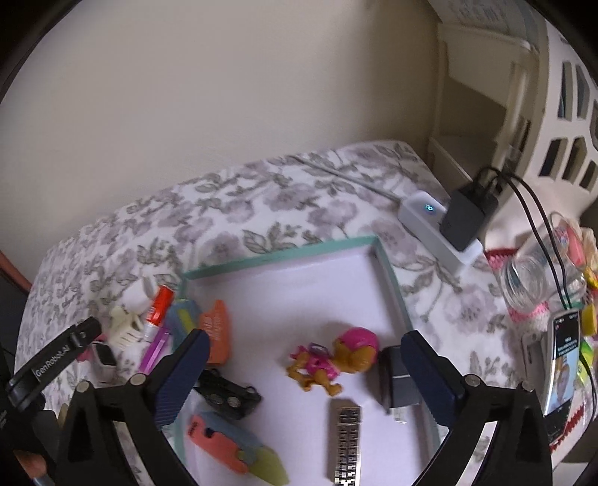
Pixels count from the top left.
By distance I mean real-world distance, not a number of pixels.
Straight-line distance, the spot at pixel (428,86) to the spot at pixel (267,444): 62 cm.
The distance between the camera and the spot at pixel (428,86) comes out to 31 cm.
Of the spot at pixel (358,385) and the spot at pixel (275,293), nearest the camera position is the spot at pixel (358,385).
